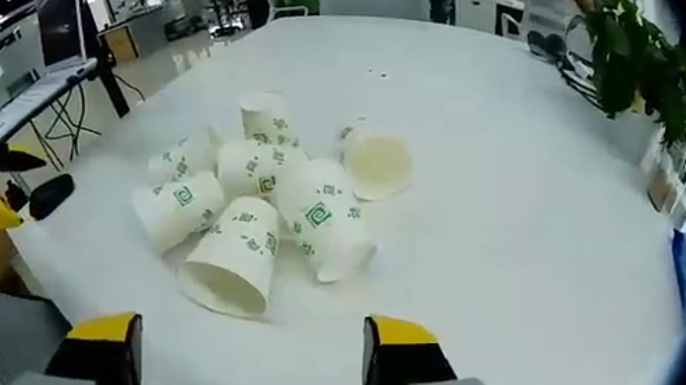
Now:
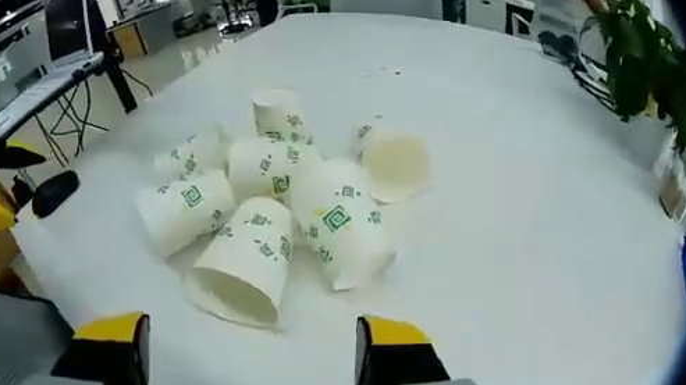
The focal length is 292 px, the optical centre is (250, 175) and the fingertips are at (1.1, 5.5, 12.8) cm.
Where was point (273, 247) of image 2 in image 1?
[259, 242]
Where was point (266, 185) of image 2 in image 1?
[253, 185]
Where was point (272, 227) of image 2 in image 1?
[258, 223]
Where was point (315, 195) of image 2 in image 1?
[299, 193]
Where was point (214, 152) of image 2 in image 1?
[205, 153]
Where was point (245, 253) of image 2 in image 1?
[234, 248]
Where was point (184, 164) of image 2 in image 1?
[176, 167]
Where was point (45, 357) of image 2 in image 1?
[45, 354]
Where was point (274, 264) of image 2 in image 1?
[261, 258]
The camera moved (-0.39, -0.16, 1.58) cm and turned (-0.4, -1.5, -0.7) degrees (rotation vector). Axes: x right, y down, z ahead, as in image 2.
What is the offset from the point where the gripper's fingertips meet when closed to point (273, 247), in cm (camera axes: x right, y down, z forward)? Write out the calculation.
Match in image 1: (259, 242)
Lens distortion: small
Corrected for the turn = (259, 242) rotated by (0.4, 1.5, 0.7) degrees = (266, 240)
Parallax in x = 266 - 273 = -7 px, too small to triangulate
Depth by eye: about 19.8 cm
Right of the camera = (x - centre x) * depth / focal length = (273 - 250) * 19.8 / 292 = 1.6 cm
Down from the camera = (y - centre y) * depth / focal length = (247 - 175) * 19.8 / 292 = 4.9 cm
From the fingertips = (right, down, depth) - fingertips = (1.6, 4.9, 19.8) - (1.1, 5.5, 12.8) = (0.5, -0.6, 7.0) cm
Between the fingers? no
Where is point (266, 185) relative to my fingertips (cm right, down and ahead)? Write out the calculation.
Match in image 1: (253, 185)
Lens distortion: small
Corrected for the turn = (253, 185) rotated by (0.4, 1.5, 0.7) degrees = (261, 183)
Parallax in x = 261 - 266 = -5 px, too small to triangulate
Depth by eye: about 26.5 cm
Right of the camera = (x - centre x) * depth / focal length = (266 - 250) * 26.5 / 292 = 1.5 cm
Down from the camera = (y - centre y) * depth / focal length = (185 - 175) * 26.5 / 292 = 0.9 cm
From the fingertips = (right, down, depth) - fingertips = (1.5, 0.9, 26.5) - (1.1, 5.5, 12.8) = (0.4, -4.6, 13.7) cm
Between the fingers? no
